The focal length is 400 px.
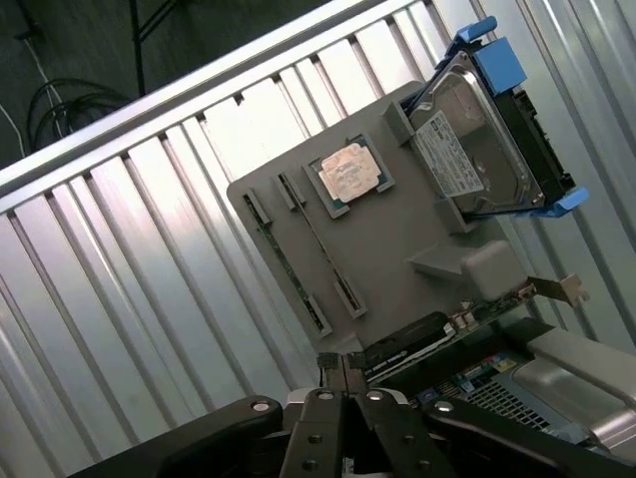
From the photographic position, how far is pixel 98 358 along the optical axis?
36.9 cm

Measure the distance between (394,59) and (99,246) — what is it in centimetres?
32.8

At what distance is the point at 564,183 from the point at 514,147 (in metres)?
0.034

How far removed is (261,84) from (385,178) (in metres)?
0.146

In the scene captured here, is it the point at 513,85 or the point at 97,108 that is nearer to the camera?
the point at 513,85

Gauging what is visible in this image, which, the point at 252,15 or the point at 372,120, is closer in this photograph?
the point at 372,120

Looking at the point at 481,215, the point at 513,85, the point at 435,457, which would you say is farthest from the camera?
the point at 481,215

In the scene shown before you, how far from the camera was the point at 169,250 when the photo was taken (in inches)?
14.59

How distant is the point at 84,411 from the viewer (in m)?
0.368

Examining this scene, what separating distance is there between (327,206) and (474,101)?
0.158m

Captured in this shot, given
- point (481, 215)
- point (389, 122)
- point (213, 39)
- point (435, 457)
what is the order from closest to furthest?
point (435, 457)
point (481, 215)
point (389, 122)
point (213, 39)

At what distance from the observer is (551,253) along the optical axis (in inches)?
14.93

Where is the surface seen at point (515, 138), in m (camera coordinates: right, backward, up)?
(0.110, -0.219, 0.056)

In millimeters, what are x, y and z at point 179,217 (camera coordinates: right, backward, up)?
(-130, -369, 20)

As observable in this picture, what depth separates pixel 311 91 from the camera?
370mm

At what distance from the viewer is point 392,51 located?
0.370 metres

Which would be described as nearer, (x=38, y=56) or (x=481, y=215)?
(x=481, y=215)

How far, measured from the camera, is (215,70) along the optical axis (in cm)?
36.7

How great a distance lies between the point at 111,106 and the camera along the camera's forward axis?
1.182 m

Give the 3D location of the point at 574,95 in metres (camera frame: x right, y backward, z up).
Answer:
(0.247, -0.379, 0.138)

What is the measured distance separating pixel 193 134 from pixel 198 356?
0.208 m

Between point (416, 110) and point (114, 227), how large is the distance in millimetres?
290

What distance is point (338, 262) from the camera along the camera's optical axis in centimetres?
36.2
